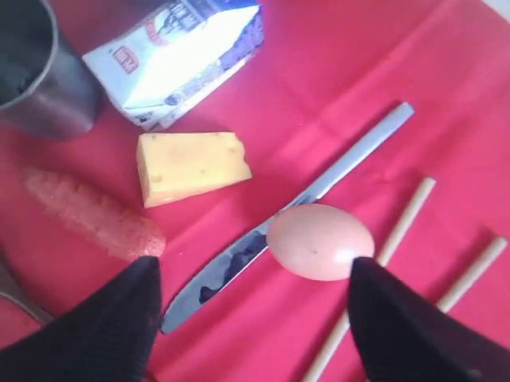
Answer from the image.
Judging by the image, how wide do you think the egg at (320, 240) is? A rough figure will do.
About 59 mm
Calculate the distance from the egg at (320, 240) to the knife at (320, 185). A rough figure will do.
About 49 mm
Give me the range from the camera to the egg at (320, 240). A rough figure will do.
About 207 mm
